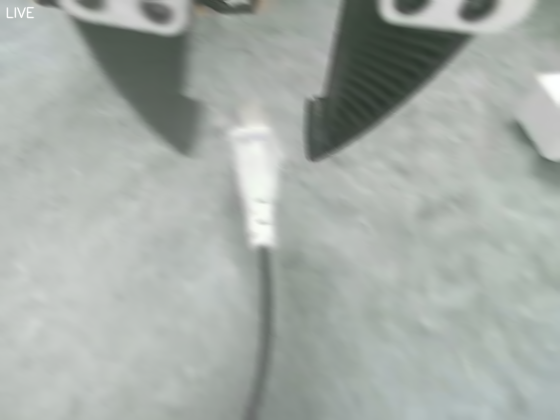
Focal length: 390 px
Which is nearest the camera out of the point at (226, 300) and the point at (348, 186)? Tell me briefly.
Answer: Should be the point at (226, 300).
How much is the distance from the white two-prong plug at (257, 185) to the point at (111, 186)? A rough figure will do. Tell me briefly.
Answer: Approximately 60mm.
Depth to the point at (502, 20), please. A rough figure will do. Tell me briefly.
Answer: Around 72mm.
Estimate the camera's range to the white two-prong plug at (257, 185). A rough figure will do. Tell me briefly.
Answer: Roughly 145mm from the viewpoint.
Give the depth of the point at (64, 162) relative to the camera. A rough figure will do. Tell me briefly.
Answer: 165mm.
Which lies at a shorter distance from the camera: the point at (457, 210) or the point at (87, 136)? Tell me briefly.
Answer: Looks like the point at (457, 210).
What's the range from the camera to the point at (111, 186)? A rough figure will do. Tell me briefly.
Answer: I'd say 158mm.
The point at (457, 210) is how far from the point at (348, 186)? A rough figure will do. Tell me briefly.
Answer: Looks like 41mm.
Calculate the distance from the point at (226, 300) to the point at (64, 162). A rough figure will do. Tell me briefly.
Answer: I'd say 92mm.
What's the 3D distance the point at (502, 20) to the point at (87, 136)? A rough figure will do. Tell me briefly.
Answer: It comes to 158mm.
